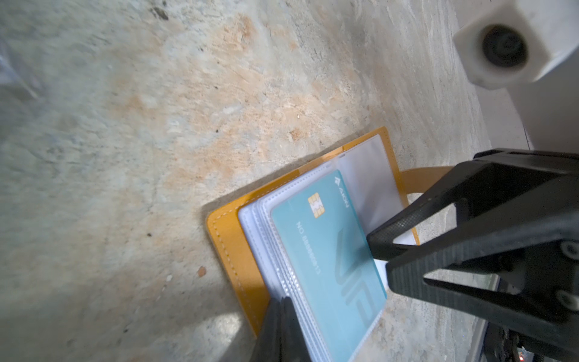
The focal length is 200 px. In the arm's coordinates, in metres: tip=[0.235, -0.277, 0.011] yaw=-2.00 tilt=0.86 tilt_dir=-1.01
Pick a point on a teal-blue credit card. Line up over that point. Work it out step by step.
Teal-blue credit card: pixel (316, 223)
Where the gripper would land: (268, 305)
Gap right in the picture ≈ 0.019 m
Gap up in the picture ≈ 0.037 m
Picture right, in the arm's axes = (cos(yaw), sin(yaw)) = (cos(-2.00), sin(-2.00)) = (-0.416, -0.909)
Picture up, in the arm's axes = (-sin(yaw), cos(yaw)) = (0.909, -0.416)
Move = gap right · picture right + gap up · picture up = 0.019 · (-0.416, -0.909) + 0.037 · (0.909, -0.416) = (0.026, -0.033) m
Target = tip + move = (0.235, -0.277) + (0.026, -0.033) = (0.261, -0.310) m
Length of the move = √(0.026² + (-0.033)²) = 0.042 m
Lined up to begin with (within 0.02 m)? 0.042 ≥ 0.02, so no
